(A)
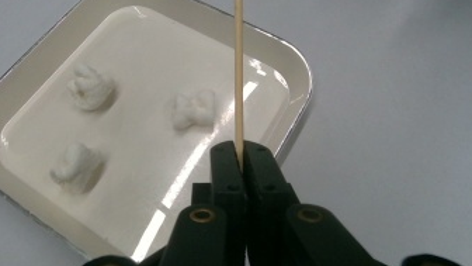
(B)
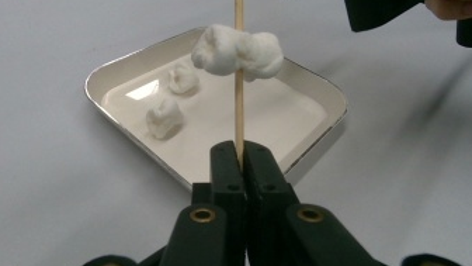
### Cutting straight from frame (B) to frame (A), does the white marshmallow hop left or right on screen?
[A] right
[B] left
B

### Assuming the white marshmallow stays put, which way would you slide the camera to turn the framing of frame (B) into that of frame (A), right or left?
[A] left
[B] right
B

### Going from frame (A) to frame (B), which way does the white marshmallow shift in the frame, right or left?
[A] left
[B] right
B

